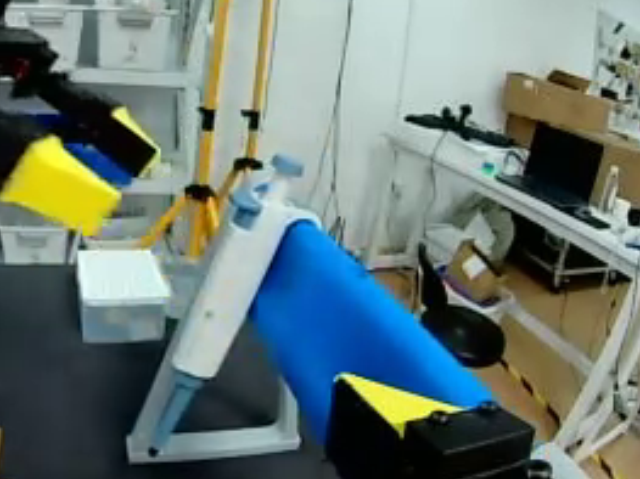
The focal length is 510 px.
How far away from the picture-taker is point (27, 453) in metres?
0.38

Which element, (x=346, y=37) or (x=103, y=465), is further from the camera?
(x=346, y=37)

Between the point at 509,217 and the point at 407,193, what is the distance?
0.71m

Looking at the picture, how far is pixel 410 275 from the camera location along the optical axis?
288.4 cm

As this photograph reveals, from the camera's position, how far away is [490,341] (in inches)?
63.25

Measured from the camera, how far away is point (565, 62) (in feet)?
11.30

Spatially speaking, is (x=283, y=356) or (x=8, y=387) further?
(x=8, y=387)

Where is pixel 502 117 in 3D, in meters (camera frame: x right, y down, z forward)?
(1.290, -0.771, 3.299)

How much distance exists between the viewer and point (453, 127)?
2321 millimetres

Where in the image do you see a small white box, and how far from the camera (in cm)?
[120, 290], 56.5 cm

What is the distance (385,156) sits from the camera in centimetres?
295.5

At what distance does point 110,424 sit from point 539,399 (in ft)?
6.44

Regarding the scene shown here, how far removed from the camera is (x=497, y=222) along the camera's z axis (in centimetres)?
304.0

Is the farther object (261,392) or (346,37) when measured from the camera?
(346,37)

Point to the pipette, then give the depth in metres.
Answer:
[212, 290], 0.289 metres

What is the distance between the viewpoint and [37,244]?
178.1cm

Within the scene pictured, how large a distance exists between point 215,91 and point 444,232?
1.64 meters

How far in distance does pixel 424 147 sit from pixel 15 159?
228.7 centimetres

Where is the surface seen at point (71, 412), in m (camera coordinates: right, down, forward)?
(-0.233, 0.177, 0.445)
